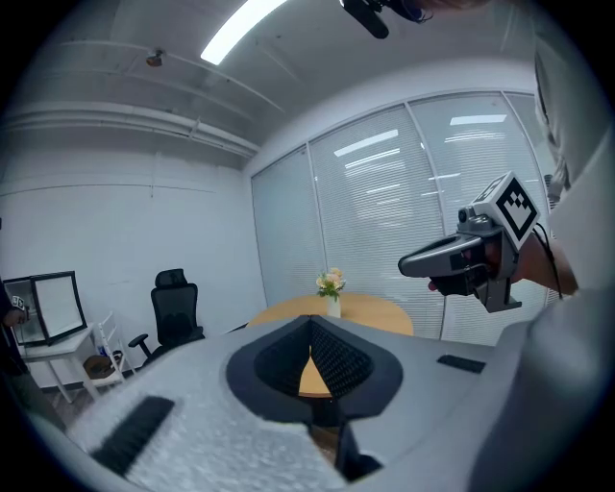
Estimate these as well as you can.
Which one is farther, camera-wise: point (x=244, y=141) or point (x=359, y=256)?
=> Point (x=244, y=141)
Can you tell me whether point (x=288, y=262) or point (x=393, y=206) is closer to the camera?
=> Point (x=393, y=206)
Tell me whether point (x=247, y=253) is closer to the camera than point (x=302, y=136). (Y/N)
=> N
Report the depth value at point (x=189, y=183). Report lengths in feet. A rough figure will do.
=> 5 ft
Quick check: how far is point (x=393, y=206) from point (x=288, y=262) (feet)? A rough figure will do.
=> 4 ft
